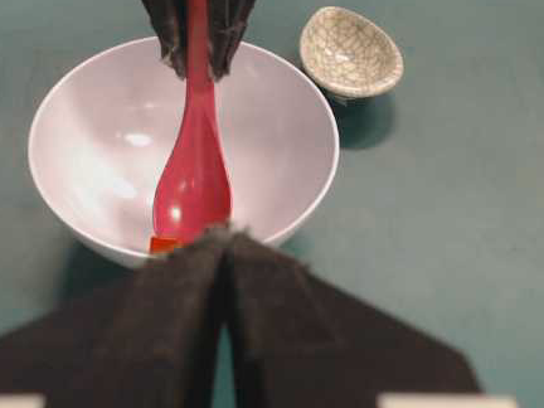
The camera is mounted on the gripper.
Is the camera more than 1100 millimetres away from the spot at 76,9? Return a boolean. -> false
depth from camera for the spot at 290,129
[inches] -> roughly 15.5 inches
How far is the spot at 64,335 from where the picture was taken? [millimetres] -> roughly 67 millimetres
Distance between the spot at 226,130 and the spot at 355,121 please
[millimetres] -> roughly 80 millimetres
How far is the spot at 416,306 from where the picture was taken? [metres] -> roughly 0.369 metres
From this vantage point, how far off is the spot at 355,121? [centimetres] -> roughly 44.6 centimetres
